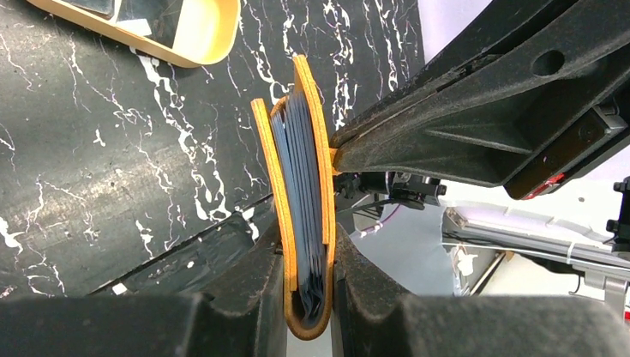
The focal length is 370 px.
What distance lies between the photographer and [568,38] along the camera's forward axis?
11.4 cm

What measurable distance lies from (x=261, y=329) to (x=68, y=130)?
13.45 inches

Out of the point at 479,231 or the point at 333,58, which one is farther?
the point at 479,231

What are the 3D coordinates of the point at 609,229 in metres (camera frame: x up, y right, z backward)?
(-0.056, 0.322, -0.399)

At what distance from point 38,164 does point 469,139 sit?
0.335 meters

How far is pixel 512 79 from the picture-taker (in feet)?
0.400

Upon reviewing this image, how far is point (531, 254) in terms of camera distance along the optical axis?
2.444ft

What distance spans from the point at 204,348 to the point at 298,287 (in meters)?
0.067

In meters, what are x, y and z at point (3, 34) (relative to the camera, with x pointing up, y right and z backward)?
(0.112, -0.242, -0.284)

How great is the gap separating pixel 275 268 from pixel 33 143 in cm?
31.4

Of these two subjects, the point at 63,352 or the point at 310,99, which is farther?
the point at 310,99

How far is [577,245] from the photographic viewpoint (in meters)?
0.686

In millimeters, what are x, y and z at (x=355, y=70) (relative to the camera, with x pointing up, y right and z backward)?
(168, 63, -579)

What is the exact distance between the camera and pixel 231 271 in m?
0.086

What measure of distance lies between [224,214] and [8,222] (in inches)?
7.88

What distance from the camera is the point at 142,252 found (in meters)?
0.375

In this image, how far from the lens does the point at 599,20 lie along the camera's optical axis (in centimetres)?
10.9

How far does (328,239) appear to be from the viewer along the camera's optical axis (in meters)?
0.102

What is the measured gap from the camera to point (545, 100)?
14.1 centimetres

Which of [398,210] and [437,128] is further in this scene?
[398,210]

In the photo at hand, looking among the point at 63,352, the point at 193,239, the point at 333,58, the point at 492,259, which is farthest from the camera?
the point at 492,259

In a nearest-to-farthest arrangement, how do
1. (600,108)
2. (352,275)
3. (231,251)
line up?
(352,275) → (600,108) → (231,251)

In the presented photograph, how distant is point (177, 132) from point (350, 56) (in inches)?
11.86
